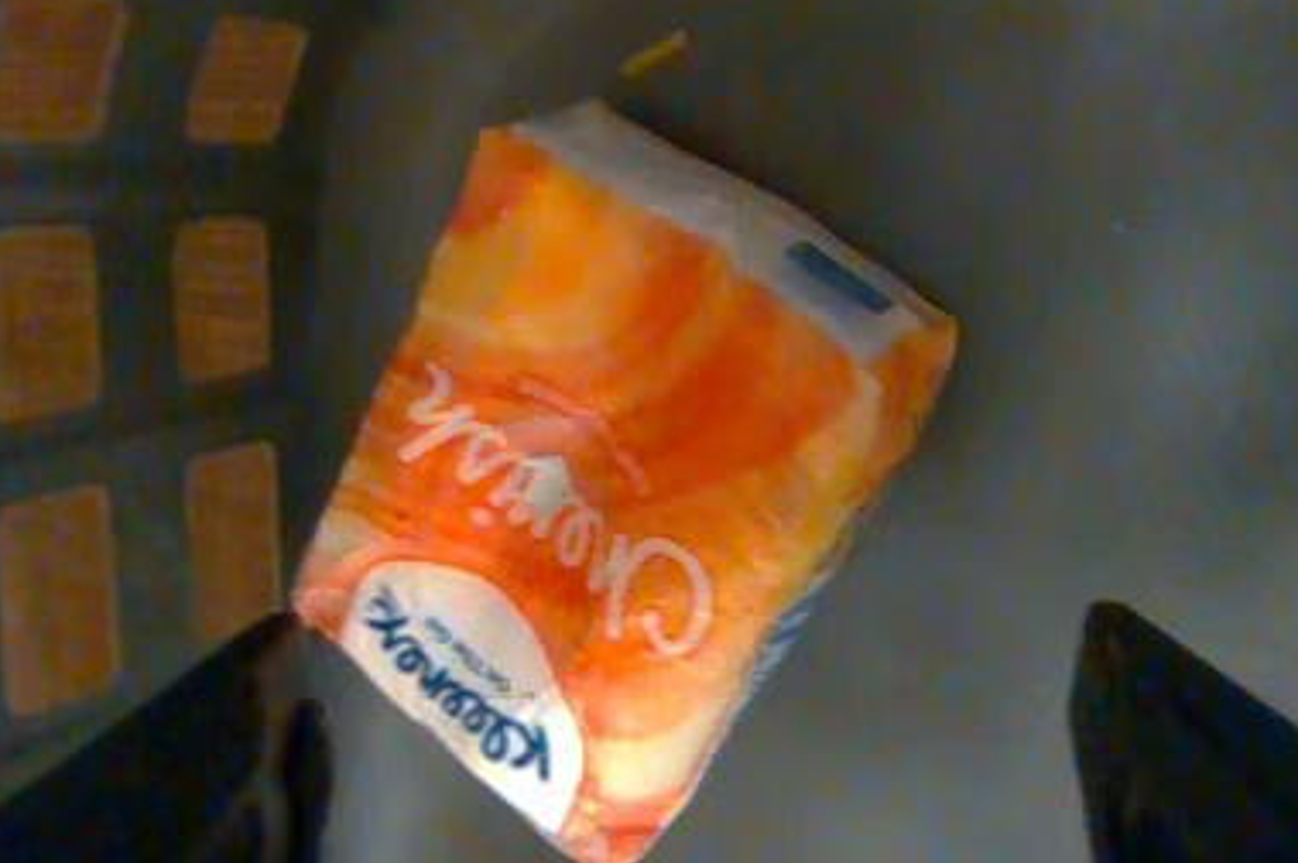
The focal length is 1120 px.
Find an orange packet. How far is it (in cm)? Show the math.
Pixel: (666, 378)
Edge pixels: (391, 363), (804, 615)
Span in the image = √((804 − 391)² + (615 − 363)²) = 484 px
Actual span ≈ 5.3 cm
Depth = focal length × actual span ÷ span in the image = 1120 × 5.3 ÷ 484 = 12.3 cm
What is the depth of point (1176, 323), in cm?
11.4
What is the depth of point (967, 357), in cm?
12.3
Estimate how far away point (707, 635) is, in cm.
11.4
